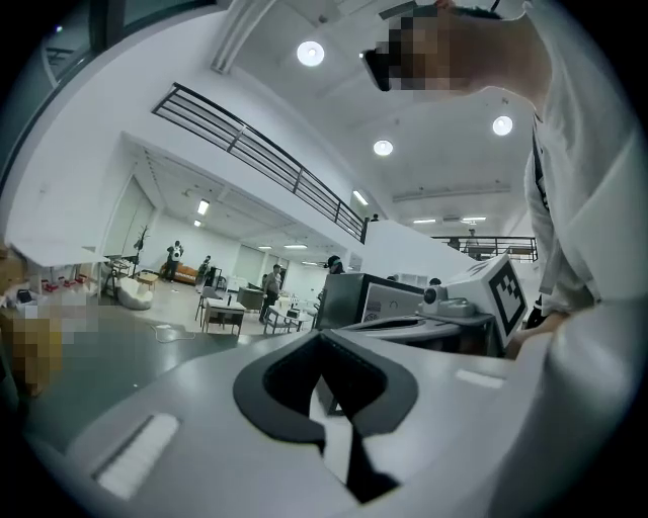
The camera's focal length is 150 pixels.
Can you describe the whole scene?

This is a fisheye view of a large, white-walled indoor space with a high ceiling and an upper level behind dark railings. A person in a light top leans in on the right near some equipment, with a dark gripper in the foreground. Farther back, other people stand among tables and other furniture.

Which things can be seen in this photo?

In view are black gripper jaws, a white block with a black-and-white marker pattern, a dark boxy appliance, tables, ceiling lights, railings and several people.

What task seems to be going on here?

Someone in a light top seems to be handling or setting up equipment at a work surface, though the exact task isn't clear.

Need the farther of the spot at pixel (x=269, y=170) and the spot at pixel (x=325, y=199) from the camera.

The spot at pixel (x=325, y=199) is farther.

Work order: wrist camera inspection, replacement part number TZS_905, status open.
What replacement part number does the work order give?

The work order gives the replacement part number as TZS_905.

